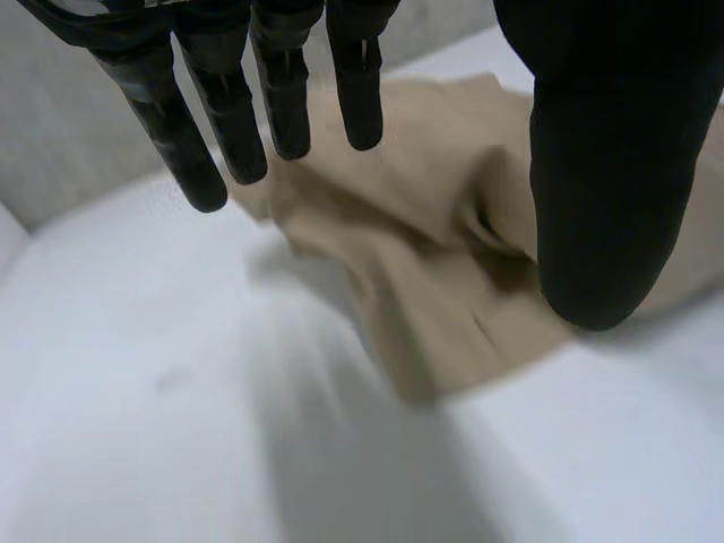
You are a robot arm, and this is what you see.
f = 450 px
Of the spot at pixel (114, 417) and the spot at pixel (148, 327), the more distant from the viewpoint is the spot at pixel (148, 327).
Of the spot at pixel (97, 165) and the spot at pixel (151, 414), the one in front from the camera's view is the spot at pixel (151, 414).
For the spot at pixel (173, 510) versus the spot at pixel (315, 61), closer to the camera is the spot at pixel (173, 510).
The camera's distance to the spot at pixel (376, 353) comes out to 267 mm.
